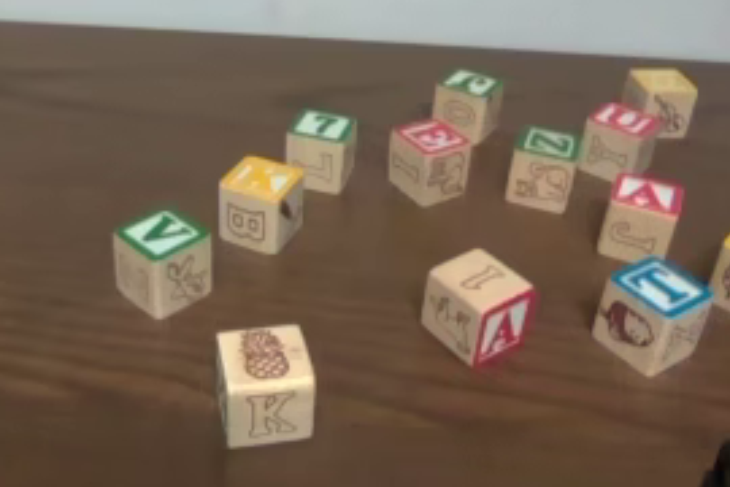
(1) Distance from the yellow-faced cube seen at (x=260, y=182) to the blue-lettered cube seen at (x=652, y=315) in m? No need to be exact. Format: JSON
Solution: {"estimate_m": 0.17}
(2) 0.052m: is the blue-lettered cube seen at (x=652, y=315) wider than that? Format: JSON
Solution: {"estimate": false}
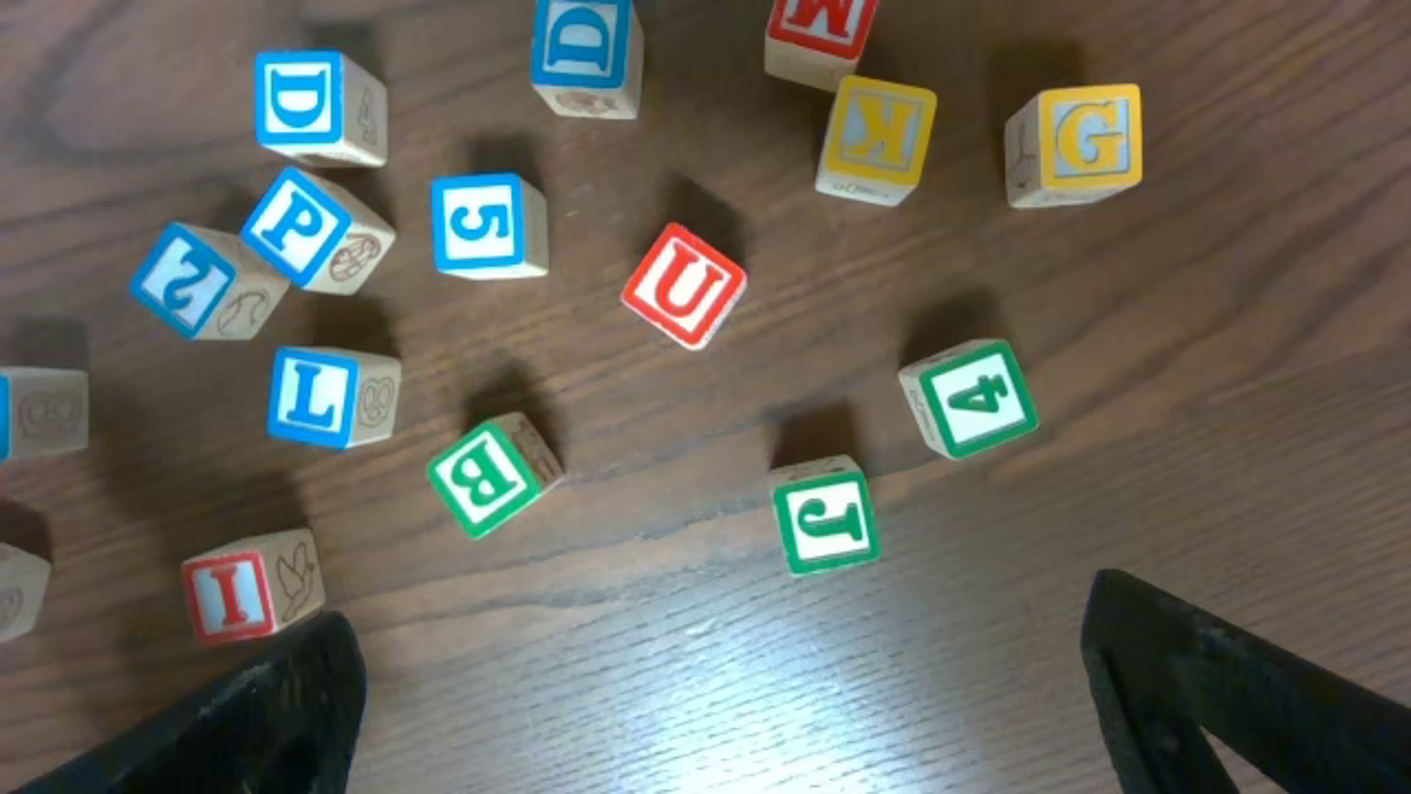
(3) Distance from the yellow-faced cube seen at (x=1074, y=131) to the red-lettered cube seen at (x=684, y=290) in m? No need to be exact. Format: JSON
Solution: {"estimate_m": 0.13}
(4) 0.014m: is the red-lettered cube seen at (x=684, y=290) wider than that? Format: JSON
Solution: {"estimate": true}
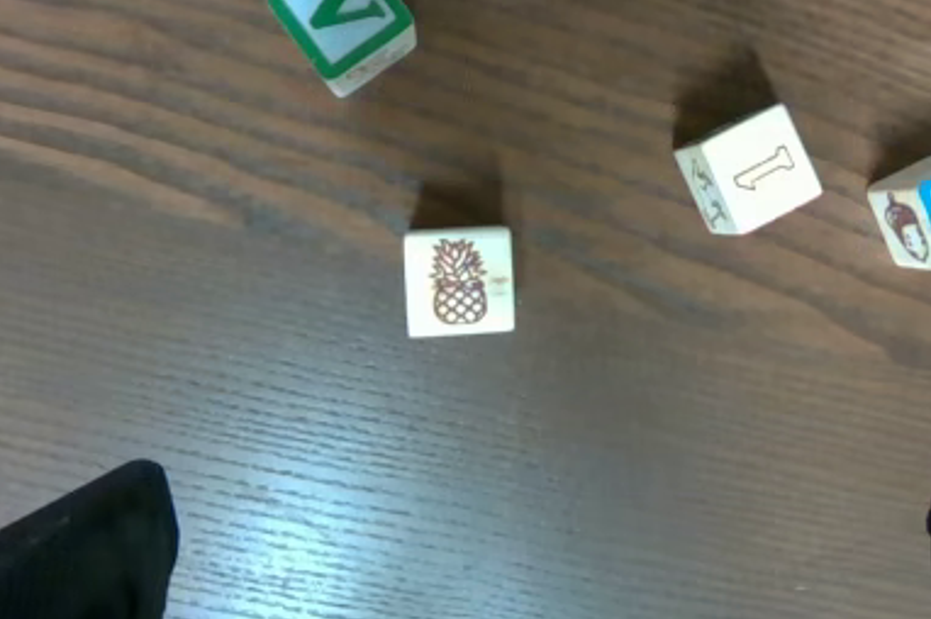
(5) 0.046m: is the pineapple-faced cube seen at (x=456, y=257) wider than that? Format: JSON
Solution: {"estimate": false}
